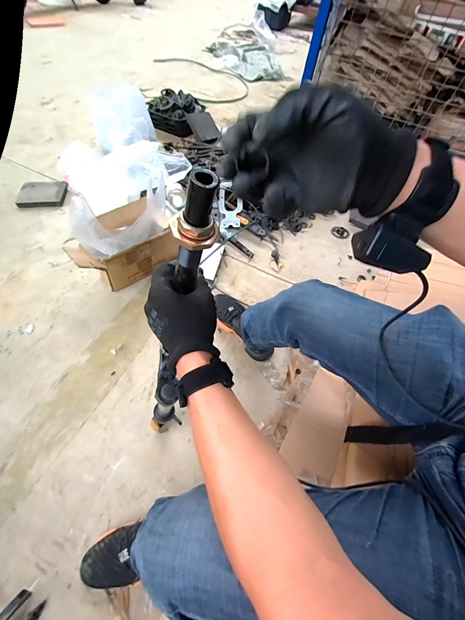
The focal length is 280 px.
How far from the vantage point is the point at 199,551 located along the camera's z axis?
245 mm

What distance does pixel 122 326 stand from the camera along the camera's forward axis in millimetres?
936

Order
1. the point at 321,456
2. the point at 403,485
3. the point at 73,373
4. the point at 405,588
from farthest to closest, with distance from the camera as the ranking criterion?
the point at 73,373 → the point at 321,456 → the point at 403,485 → the point at 405,588

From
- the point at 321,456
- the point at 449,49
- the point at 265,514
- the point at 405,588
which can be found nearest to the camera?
the point at 265,514

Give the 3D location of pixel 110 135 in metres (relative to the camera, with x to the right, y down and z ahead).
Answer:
(-0.582, -0.834, 1.321)

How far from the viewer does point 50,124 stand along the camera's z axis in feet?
5.42

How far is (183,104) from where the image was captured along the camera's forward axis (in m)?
1.55

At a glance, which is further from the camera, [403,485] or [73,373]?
[73,373]

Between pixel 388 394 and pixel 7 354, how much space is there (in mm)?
1004

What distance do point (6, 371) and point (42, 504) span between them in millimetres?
388

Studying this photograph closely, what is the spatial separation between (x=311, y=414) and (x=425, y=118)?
5.824ft

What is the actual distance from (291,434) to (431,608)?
0.36 metres

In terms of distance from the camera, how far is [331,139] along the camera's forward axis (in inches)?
8.07

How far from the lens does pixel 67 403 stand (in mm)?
757

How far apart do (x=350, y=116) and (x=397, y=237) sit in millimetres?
109

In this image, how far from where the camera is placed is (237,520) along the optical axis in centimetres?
21.4

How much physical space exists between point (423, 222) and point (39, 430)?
0.92 metres

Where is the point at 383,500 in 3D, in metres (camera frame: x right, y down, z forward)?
(0.174, 0.220, 0.319)

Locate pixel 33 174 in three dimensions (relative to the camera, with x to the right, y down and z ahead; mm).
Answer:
(-957, -654, 1332)

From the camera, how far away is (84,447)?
28.25 inches

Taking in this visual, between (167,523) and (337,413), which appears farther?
(337,413)

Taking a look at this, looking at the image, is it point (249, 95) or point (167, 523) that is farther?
point (249, 95)

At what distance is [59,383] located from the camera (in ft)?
2.62
